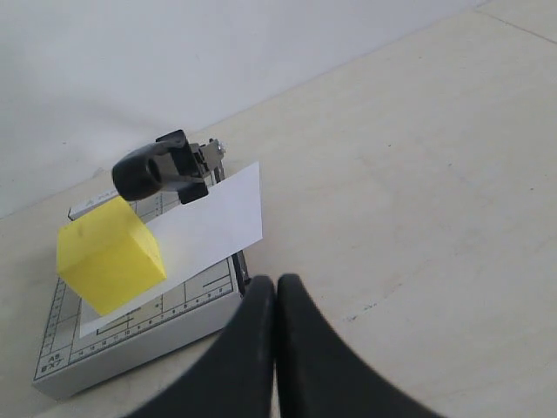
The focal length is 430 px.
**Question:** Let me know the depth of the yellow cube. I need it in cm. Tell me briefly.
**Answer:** It's 33.2 centimeters away.

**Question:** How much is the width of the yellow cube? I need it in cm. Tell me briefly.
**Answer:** 7.8 centimeters or so.

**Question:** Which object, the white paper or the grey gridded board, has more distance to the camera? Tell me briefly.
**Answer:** The white paper is the more distant one.

